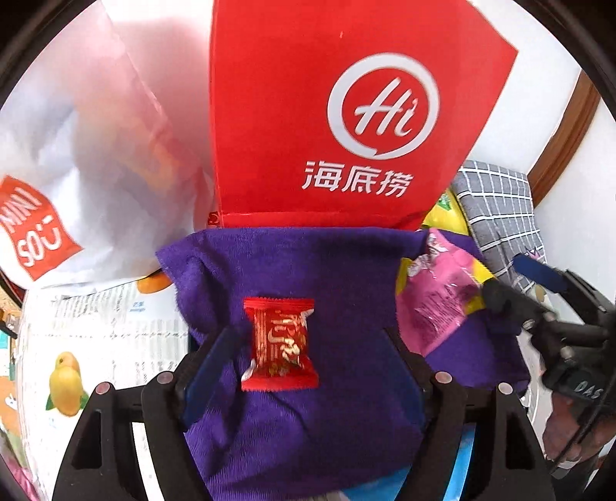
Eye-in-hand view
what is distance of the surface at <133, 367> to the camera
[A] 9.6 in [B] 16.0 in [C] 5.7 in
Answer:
[C]
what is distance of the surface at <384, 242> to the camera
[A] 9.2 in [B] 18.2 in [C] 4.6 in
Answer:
[A]
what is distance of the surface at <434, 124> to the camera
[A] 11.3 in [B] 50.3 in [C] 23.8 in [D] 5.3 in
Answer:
[D]
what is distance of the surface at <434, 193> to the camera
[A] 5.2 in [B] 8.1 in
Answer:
[B]
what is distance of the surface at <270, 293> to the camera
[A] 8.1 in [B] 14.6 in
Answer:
[A]
